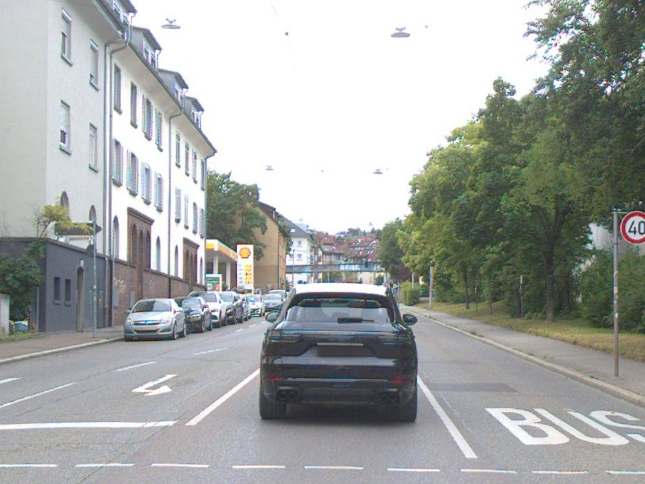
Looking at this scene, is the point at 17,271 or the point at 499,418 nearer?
the point at 499,418

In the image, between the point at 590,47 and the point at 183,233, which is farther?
the point at 183,233

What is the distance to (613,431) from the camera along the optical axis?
13629 millimetres

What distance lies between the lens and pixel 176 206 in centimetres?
6629

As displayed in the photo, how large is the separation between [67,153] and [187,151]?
2921cm

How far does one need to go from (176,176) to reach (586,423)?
53524 mm

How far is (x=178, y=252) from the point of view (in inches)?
2662

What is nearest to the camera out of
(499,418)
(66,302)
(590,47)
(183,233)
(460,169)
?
(499,418)

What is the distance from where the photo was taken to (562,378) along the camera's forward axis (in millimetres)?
22503

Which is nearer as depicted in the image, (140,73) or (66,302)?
(66,302)

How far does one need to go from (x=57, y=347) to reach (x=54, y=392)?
1488cm

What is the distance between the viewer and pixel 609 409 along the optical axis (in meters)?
16.6

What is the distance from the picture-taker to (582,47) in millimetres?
25938

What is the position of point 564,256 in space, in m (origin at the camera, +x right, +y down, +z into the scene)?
(10.65, 0.59, 49.78)

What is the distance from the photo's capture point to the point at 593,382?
20617 millimetres

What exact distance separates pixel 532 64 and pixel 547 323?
672 inches

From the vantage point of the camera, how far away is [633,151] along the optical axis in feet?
81.6

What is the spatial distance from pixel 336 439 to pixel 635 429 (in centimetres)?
399

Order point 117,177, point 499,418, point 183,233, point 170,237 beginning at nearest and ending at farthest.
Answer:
1. point 499,418
2. point 117,177
3. point 170,237
4. point 183,233

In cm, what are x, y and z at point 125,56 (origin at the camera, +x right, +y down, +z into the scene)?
(-855, -766, 5087)

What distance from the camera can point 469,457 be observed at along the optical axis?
36.9ft

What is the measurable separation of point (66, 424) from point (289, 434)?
302cm

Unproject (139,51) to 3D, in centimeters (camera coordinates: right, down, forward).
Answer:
(-906, -902, 5798)
